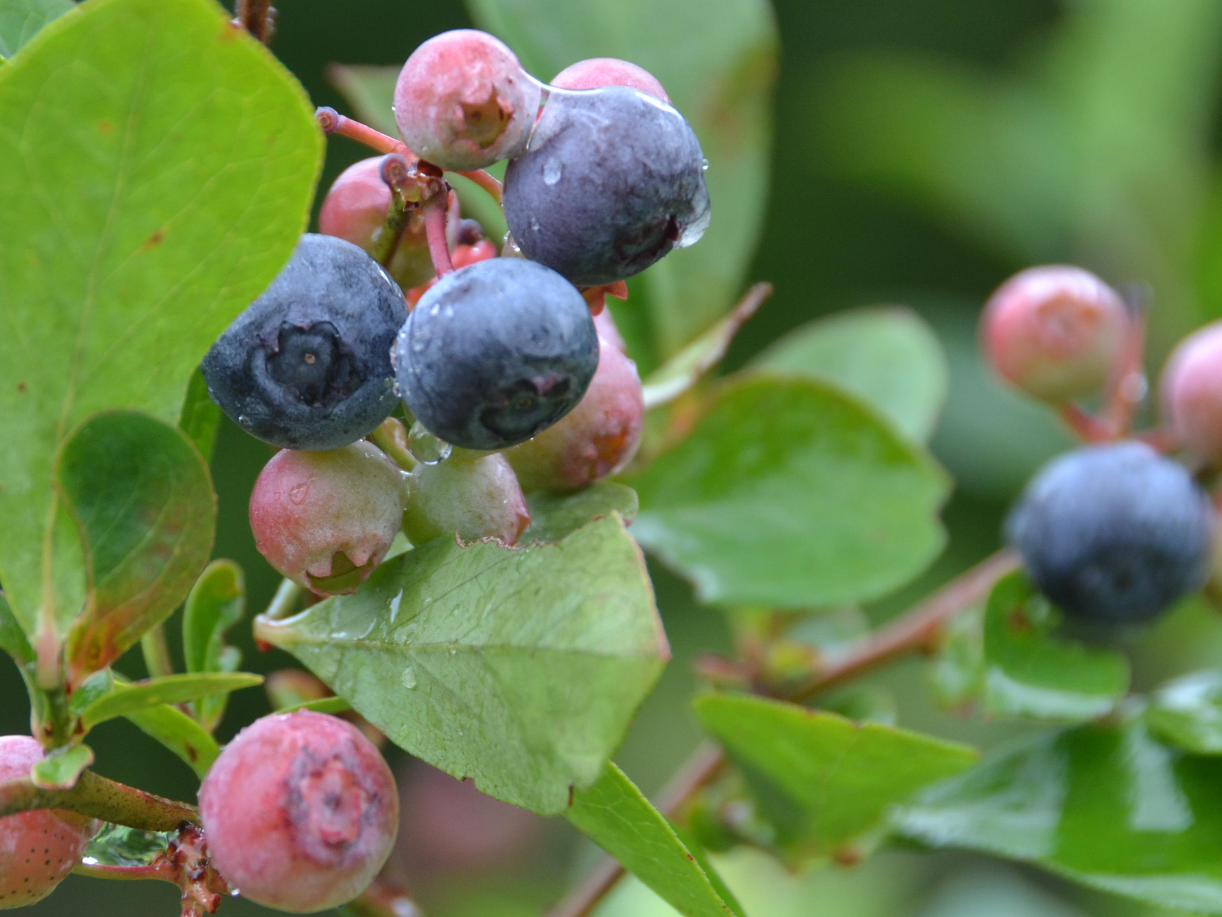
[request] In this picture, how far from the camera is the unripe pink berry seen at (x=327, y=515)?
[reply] Approximately 11.5 cm
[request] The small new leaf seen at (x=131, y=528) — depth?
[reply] Approximately 11.0 cm
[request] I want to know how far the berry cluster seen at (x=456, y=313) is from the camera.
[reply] Approximately 10.7 cm
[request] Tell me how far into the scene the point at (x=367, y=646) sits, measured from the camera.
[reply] Approximately 11.7 cm
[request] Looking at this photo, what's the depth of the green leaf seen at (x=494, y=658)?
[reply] Approximately 10.7 cm
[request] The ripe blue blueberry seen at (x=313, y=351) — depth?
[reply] Approximately 11.0 cm
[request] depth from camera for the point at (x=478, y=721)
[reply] Approximately 10.9 cm
